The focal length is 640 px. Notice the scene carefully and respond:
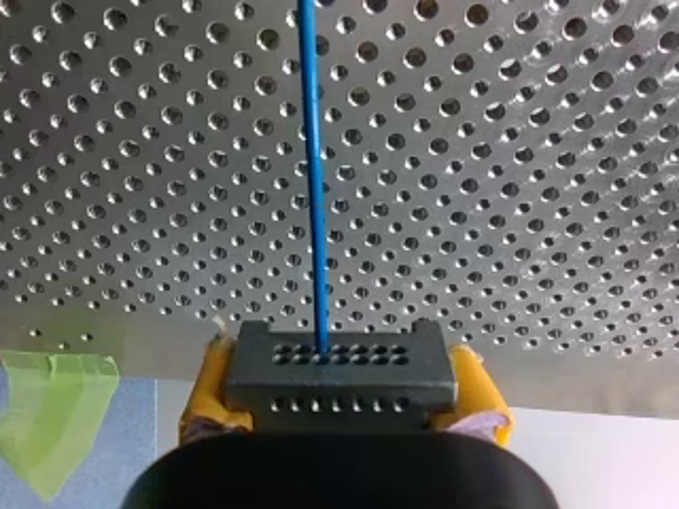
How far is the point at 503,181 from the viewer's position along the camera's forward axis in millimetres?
310

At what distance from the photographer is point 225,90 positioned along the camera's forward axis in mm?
277

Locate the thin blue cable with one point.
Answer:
[315,160]

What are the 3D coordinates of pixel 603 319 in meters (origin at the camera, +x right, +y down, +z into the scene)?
(0.156, 0.038, 0.379)

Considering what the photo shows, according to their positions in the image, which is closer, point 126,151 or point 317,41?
point 317,41

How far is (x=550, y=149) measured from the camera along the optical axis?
0.298 meters

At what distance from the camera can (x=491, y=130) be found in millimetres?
291

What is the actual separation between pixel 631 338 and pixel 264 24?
0.933 ft

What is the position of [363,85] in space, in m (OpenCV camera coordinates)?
(0.010, -0.072, 0.276)

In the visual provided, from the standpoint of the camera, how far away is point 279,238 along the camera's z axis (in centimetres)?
33.5

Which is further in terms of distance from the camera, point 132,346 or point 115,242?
point 132,346

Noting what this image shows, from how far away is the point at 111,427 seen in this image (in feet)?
1.749

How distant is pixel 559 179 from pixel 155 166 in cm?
19.4

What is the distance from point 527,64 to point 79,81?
189 millimetres

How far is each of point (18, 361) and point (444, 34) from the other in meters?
0.327

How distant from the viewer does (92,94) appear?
0.278 m

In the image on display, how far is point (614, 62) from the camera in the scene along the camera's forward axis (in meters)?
0.270

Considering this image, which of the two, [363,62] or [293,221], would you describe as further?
[293,221]
